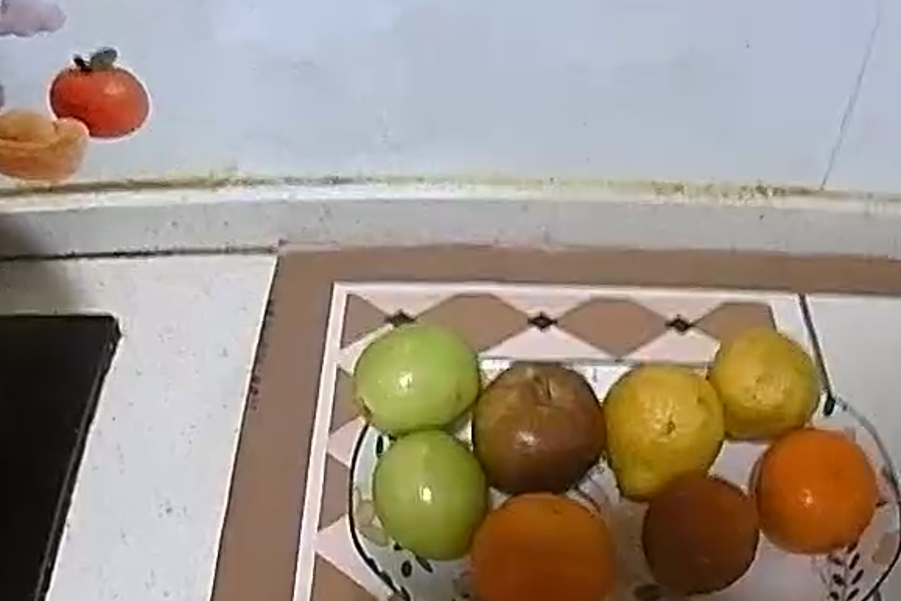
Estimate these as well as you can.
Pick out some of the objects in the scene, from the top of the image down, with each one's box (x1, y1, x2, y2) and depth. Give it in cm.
green apple: [353, 322, 481, 436]; 44.5 cm
yellow lemon: [708, 329, 822, 442]; 45.1 cm
brown round fruit: [472, 363, 605, 494]; 44.0 cm
yellow lemon: [604, 364, 724, 501]; 44.3 cm
orange fruit: [753, 427, 881, 554]; 43.1 cm
green apple: [372, 428, 489, 561]; 42.6 cm
brown round fruit: [641, 475, 759, 595]; 41.4 cm

